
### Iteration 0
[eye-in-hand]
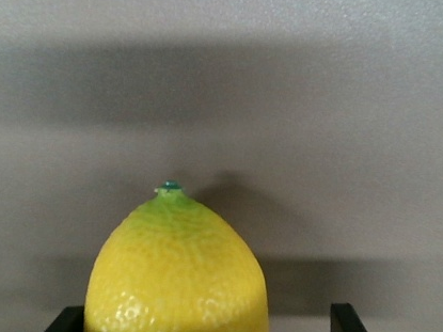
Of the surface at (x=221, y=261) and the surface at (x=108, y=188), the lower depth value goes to the surface at (x=221, y=261).
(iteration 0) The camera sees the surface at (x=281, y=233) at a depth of 16.5 centimeters.

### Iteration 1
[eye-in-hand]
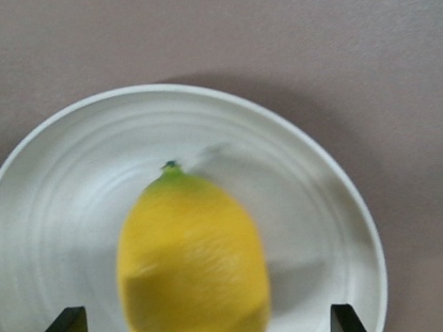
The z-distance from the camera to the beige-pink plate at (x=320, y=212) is 20.0 centimeters.
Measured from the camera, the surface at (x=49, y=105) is 21.3 centimeters away.
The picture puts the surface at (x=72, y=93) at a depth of 21.0 centimeters.
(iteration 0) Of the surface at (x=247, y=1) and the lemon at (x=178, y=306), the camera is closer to the lemon at (x=178, y=306).
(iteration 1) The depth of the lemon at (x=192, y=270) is 15.6 centimeters.
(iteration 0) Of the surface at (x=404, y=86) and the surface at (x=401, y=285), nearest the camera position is the surface at (x=404, y=86).
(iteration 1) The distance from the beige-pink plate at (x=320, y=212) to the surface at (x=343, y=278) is 3.5 centimeters.
